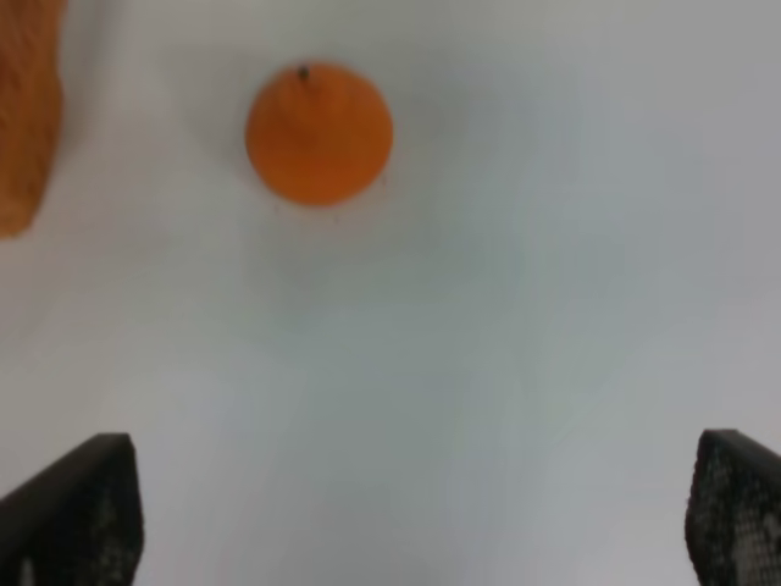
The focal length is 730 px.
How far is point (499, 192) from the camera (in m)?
0.45
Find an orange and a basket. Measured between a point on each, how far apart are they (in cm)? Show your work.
Orange: at (320, 132), depth ≈ 39.0 cm
Basket: at (25, 111), depth ≈ 39.4 cm
Gap in the image plane ≈ 15.7 cm
Depth gap = 39.4 - 39.0 = 0.4 cm
Total distance = √(gap in the image plane² + depth gap²) = √(15.7² + 0.4²) = 15.7 cm
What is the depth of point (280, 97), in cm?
38.6
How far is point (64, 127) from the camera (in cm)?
47.6
